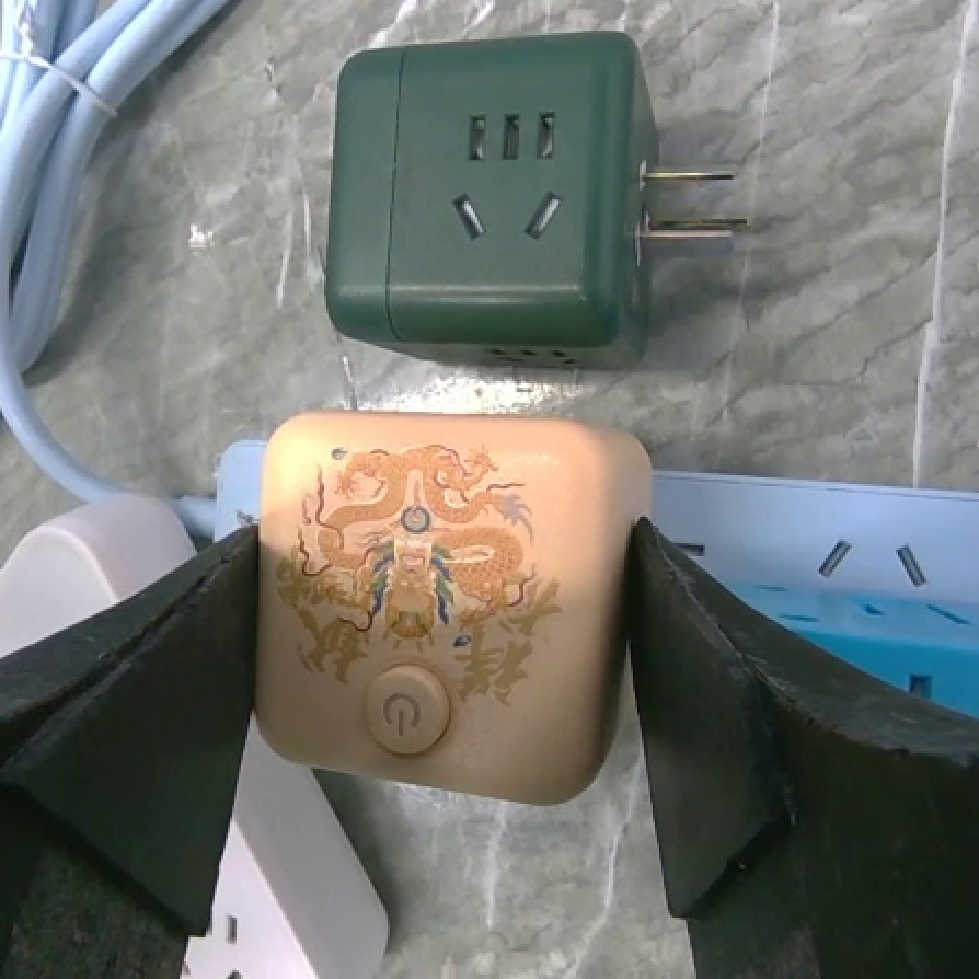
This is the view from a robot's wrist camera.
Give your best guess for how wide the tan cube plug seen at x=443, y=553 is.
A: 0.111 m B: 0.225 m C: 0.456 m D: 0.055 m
D
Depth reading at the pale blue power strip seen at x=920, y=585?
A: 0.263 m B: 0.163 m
B
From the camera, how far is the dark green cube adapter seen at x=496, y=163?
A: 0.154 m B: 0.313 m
A
